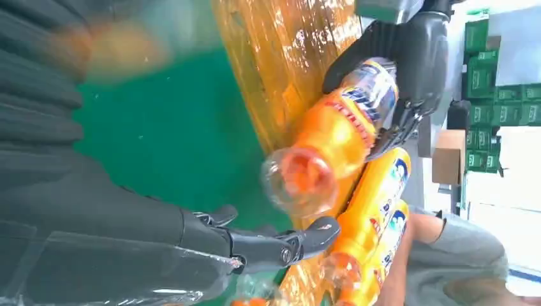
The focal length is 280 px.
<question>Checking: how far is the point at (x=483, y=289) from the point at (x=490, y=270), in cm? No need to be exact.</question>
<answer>My estimate is 5 cm.</answer>
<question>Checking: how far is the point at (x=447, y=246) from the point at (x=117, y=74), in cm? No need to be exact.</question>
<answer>My estimate is 83 cm.</answer>
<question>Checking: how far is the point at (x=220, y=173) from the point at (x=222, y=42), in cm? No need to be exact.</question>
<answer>My estimate is 12 cm.</answer>
